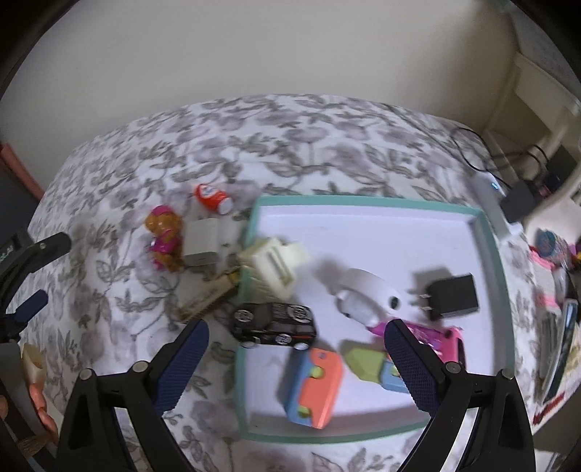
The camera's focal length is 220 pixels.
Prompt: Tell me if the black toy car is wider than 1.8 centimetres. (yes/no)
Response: Yes.

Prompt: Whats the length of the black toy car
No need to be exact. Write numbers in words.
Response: Seven centimetres.

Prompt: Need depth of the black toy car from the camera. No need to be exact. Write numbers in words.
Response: Sixteen centimetres.

